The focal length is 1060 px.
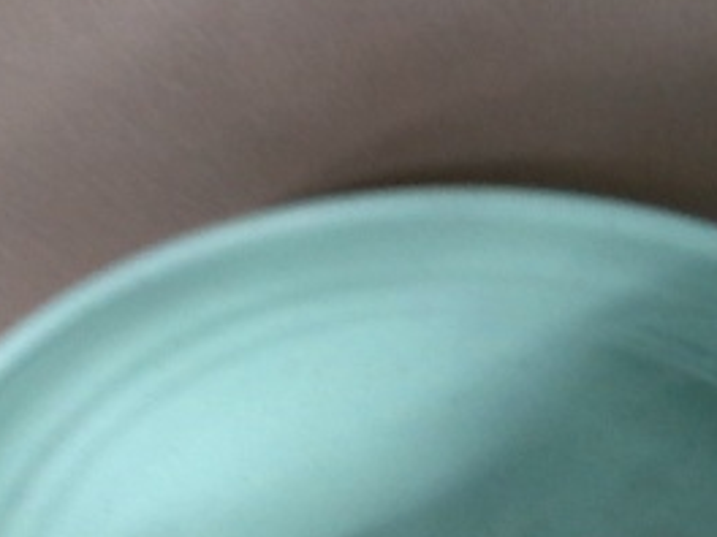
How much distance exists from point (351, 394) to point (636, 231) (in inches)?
1.82

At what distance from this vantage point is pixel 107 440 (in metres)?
0.15

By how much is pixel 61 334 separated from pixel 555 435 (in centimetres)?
7.0

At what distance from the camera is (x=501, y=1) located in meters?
0.14

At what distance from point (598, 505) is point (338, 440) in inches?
1.52

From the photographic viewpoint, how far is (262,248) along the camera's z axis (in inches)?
5.18

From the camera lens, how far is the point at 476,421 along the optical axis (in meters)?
0.15

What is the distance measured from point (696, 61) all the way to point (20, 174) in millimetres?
95

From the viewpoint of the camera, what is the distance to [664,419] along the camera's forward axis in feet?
0.48

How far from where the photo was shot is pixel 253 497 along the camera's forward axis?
15.6cm

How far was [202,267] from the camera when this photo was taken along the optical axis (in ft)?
0.44

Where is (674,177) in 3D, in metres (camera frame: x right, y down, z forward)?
(0.042, -0.012, 0.147)

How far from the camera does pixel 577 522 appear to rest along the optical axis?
0.15 meters

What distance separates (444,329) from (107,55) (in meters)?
0.06

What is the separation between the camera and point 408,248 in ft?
0.44

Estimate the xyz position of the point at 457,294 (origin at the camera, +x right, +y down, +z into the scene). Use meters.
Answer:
(0.013, 0.004, 0.140)

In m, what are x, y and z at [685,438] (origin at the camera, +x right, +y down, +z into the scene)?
(0.045, 0.024, 0.147)

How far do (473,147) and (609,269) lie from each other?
0.03 m

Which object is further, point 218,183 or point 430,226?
point 218,183
